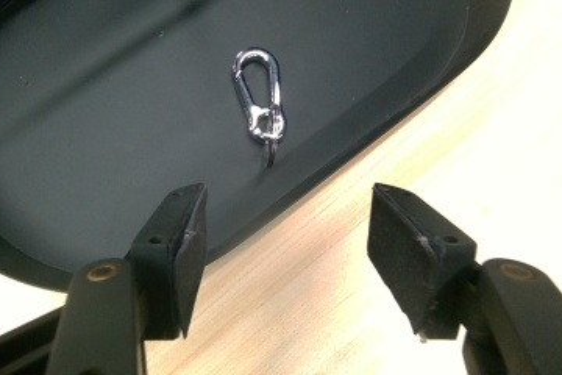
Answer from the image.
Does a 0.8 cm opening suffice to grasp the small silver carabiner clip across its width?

No

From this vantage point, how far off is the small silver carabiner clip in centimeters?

17.2 cm

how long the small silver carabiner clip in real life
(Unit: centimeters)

6.2 cm

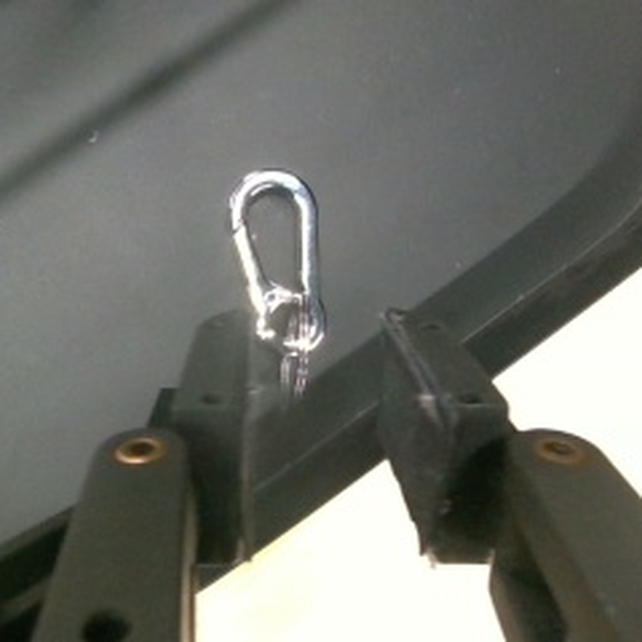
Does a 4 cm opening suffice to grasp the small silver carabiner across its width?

Yes

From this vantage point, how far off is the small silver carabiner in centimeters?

15.5 cm

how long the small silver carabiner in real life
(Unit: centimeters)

4.7 cm

